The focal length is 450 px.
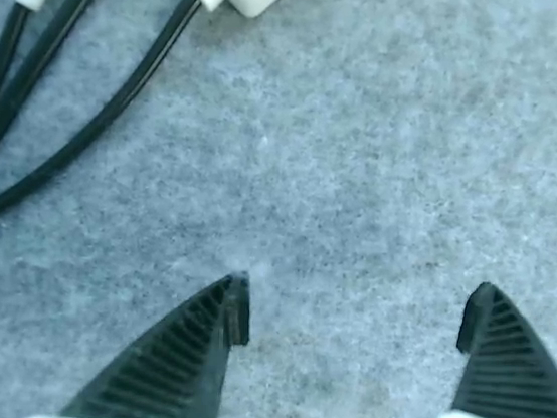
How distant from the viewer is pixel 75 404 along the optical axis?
81mm

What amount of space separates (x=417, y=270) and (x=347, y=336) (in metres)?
0.03

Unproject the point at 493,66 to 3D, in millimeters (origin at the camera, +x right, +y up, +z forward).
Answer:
(67, 44, 140)

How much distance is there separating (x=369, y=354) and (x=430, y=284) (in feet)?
0.09

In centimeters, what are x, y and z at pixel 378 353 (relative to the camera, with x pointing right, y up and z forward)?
(3.1, -4.4, 13.9)

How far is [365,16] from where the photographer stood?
0.452 ft

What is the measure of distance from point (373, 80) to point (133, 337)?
0.10m

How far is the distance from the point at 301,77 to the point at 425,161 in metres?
0.05

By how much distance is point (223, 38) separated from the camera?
13.5 centimetres

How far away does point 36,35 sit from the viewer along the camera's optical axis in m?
0.13

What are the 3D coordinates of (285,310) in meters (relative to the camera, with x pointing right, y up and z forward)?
(0.002, -0.031, 0.137)

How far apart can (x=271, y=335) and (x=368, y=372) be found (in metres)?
0.03

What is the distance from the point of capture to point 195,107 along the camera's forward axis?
134 millimetres

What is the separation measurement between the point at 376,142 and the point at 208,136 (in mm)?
51

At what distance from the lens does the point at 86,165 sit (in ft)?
0.44

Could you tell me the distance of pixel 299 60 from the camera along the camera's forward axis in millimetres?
136

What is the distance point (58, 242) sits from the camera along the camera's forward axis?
13.2cm

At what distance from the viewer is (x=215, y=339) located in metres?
0.10
